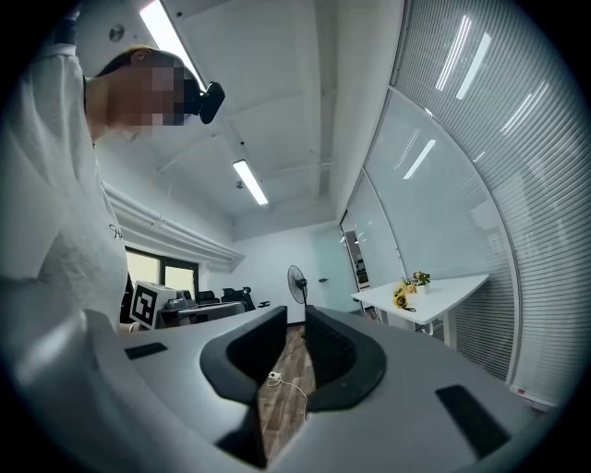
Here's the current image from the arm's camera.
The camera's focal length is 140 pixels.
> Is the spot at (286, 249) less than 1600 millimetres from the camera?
Nope.
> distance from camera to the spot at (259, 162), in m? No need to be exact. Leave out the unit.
2.54
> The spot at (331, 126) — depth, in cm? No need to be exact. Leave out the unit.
211
